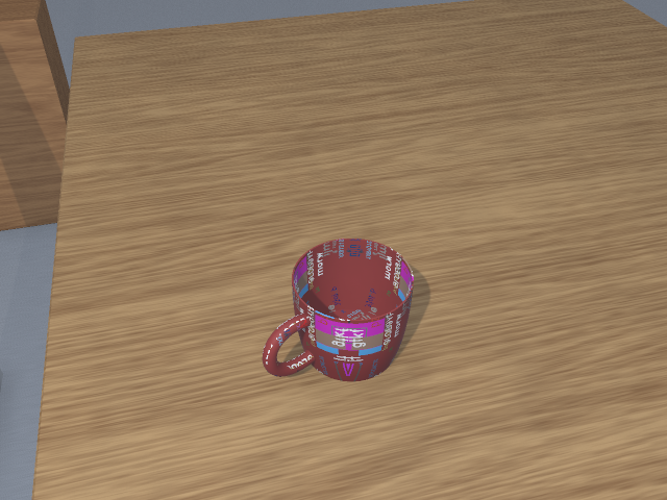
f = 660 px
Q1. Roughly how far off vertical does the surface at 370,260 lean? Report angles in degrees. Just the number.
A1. 2

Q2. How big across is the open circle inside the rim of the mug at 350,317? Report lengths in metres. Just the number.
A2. 0.083

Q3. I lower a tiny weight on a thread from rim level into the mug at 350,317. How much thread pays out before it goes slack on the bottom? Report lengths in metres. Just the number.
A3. 0.068

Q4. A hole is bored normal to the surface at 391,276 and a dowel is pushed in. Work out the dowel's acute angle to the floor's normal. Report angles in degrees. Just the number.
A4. 87

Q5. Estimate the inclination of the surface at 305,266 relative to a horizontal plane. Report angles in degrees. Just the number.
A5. 89

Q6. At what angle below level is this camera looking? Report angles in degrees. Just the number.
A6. 40

